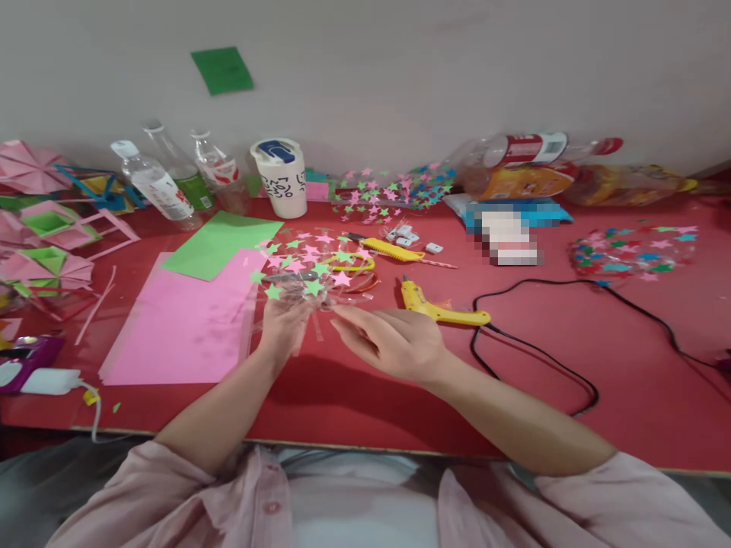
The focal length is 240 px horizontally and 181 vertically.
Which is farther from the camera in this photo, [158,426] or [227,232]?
[227,232]

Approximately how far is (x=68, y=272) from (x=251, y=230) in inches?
13.36

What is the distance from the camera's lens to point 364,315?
19.8cm

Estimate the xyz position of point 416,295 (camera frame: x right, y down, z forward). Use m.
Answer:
(0.075, 0.046, 0.412)

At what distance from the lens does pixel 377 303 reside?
418 mm

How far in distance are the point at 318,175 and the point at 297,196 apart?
0.111 metres

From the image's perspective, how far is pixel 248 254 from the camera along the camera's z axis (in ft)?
1.434

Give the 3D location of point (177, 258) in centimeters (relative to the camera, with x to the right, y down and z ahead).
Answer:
(-37.4, -4.3, 41.1)

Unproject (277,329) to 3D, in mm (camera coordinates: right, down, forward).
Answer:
(-103, 87, 270)

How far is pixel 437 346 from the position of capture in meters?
0.203

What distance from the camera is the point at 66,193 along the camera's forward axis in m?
0.374

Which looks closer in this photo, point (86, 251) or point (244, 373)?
point (244, 373)

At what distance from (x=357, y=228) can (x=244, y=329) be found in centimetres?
34.0

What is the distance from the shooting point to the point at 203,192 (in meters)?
0.427

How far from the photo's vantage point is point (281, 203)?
453 millimetres

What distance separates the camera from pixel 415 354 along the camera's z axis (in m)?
0.190

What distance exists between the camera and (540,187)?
54.6 centimetres

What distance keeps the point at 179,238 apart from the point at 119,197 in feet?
0.638

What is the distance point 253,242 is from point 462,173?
18.54 inches

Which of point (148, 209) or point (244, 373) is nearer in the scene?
point (244, 373)

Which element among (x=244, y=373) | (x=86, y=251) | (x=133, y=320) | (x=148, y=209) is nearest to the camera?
(x=244, y=373)

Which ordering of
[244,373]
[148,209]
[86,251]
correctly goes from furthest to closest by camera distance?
[148,209], [86,251], [244,373]

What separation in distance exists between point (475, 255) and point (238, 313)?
1.453 ft
